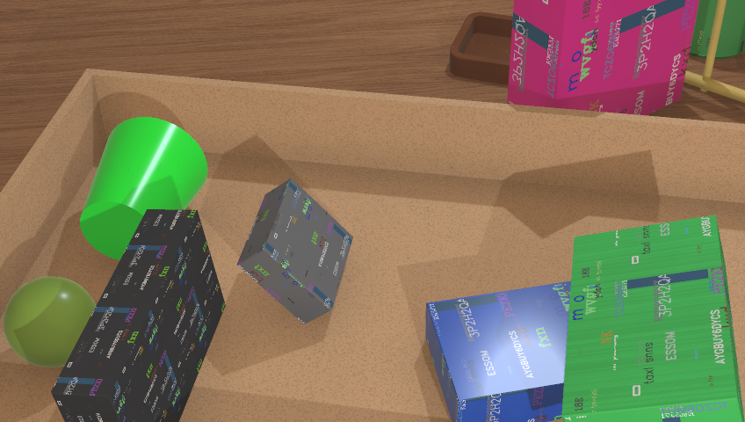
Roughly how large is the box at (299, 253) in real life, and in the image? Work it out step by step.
Real size ≈ 8.0 cm
Endpoints: (256, 215), (337, 286)
Size in pixels = √((337 − 256)² + (286 − 215)²) = 108 px
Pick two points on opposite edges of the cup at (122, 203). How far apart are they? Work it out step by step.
Real size ≈ 11.3 cm
Endpoints: (92, 245), (180, 128)
Size in pixels = √((180 − 92)² + (245 − 128)²) = 146 px
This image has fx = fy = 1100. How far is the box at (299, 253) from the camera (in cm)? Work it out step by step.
Depth = focal length × real size / size in pixels = 1100 × 8.0 / 108 = 81.5 cm
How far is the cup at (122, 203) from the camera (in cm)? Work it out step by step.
Depth = focal length × real size / size in pixels = 1100 × 11.3 / 146 = 85.1 cm
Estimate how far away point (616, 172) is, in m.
0.91
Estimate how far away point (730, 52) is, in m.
1.06
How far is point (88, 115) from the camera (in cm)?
94.0
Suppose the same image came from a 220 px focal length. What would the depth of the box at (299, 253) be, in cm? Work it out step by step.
Depth = focal length × real size / size in pixels = 220 × 8.0 / 108 = 16.3 cm
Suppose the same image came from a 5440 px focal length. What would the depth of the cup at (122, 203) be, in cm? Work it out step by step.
Depth = focal length × real size / size in pixels = 5440 × 11.3 / 146 = 421.0 cm
